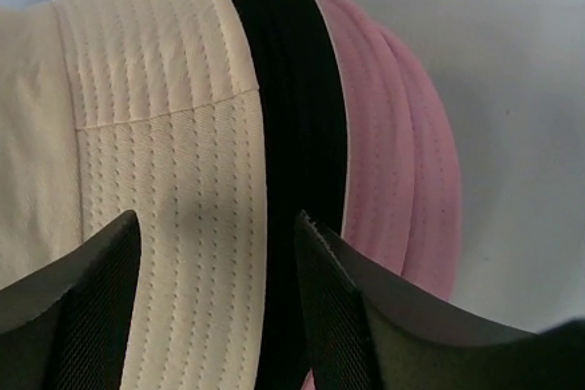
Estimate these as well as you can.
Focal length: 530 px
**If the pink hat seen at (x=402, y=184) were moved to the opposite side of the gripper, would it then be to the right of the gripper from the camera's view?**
No.

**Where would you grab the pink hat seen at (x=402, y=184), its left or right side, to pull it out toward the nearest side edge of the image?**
Right.

